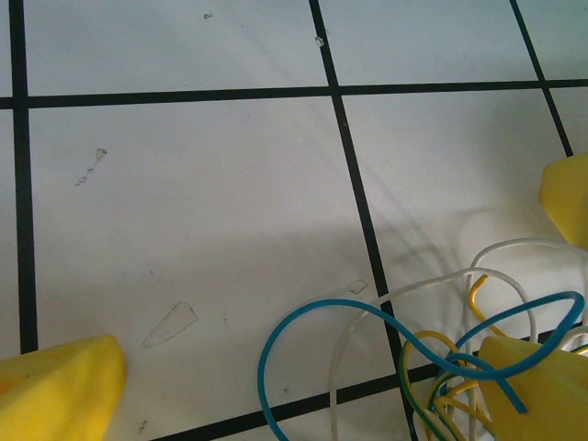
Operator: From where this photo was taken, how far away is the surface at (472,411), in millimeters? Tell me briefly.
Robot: The surface at (472,411) sits 110 millimeters from the camera.
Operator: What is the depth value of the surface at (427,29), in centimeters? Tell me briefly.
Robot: The camera is separated from the surface at (427,29) by 15.0 centimeters.
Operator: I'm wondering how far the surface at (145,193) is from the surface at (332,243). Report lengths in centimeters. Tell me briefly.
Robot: The Euclidean distance from the surface at (332,243) to the surface at (145,193) measures 5.9 centimeters.
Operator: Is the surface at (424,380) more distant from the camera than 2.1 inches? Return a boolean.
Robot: True
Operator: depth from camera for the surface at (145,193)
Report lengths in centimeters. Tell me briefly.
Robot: The surface at (145,193) appears at a camera distance of 10.7 centimeters.
